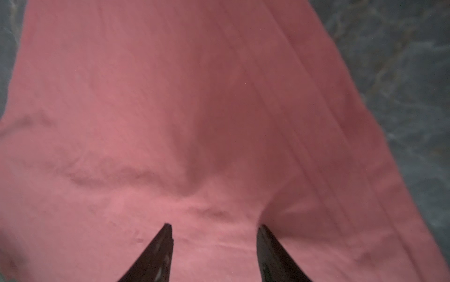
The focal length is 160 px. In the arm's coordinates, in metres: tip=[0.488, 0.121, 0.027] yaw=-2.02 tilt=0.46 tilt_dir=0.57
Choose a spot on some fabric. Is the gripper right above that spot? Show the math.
Fabric: at (214, 226)
Going straight down, the gripper lands at: (221, 214)
Offset right in the picture ≈ -0.005 m
Offset up in the picture ≈ -0.010 m
Picture right, in the arm's axes = (cos(yaw), sin(yaw)) = (cos(-2.02), sin(-2.02)) = (-0.434, -0.901)
Picture up, in the arm's axes = (-sin(yaw), cos(yaw)) = (0.901, -0.434)
Move = offset right × picture right + offset up × picture up = -0.005 × (-0.434, -0.901) + (-0.010) × (0.901, -0.434) = (-0.007, 0.009) m
Goal = tip + move = (0.488, 0.121) + (-0.007, 0.009) = (0.481, 0.130) m
Distance to move = √((-0.007)² + 0.009²) = 0.011 m
Lined up (within 0.02 m)? 0.011 < 0.02, so yes
